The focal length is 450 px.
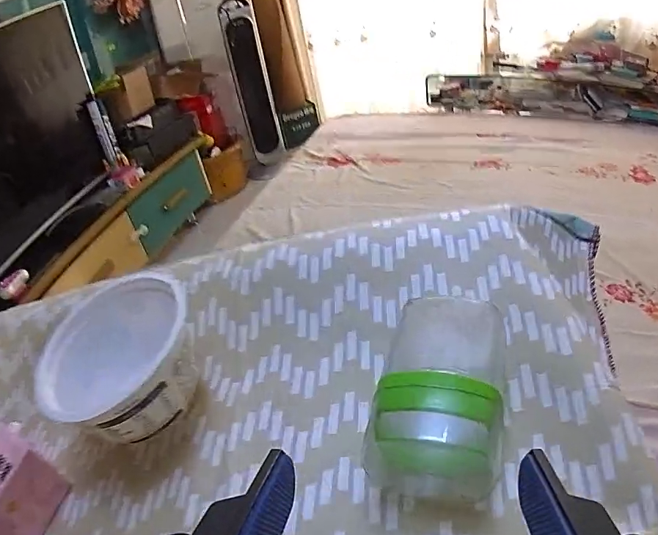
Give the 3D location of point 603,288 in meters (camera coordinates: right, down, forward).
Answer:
(0.648, 0.029, 0.935)

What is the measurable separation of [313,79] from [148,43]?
101.4 cm

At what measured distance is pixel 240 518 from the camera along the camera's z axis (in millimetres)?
81

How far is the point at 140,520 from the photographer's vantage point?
6.88 inches

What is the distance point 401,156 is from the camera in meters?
1.756

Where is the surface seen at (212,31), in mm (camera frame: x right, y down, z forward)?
(-632, -1222, 2043)

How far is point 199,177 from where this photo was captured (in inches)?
80.07

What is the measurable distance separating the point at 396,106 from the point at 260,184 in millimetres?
937

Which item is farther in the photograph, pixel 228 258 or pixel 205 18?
pixel 205 18

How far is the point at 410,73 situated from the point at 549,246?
96.03 inches

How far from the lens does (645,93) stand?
1.743 metres

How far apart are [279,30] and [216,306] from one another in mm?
2544

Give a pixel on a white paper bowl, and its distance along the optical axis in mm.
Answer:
[117,363], 205 mm

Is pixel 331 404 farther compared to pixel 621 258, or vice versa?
pixel 621 258

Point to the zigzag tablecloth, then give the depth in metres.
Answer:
[300, 279], 0.262 metres

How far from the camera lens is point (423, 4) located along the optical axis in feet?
7.144

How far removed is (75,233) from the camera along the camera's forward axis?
4.755 feet

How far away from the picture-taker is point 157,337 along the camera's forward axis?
20.6 centimetres

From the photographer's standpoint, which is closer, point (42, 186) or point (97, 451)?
point (97, 451)
